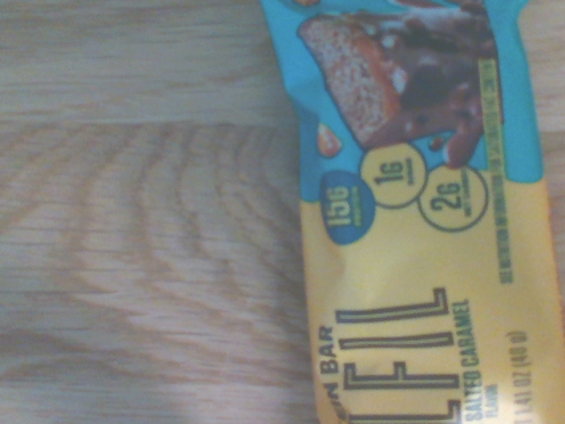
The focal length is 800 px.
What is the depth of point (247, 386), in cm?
16.4
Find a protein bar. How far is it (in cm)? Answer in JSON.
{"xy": [420, 225], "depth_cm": 15.0}
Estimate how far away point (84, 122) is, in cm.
16.4
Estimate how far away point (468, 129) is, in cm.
15.1
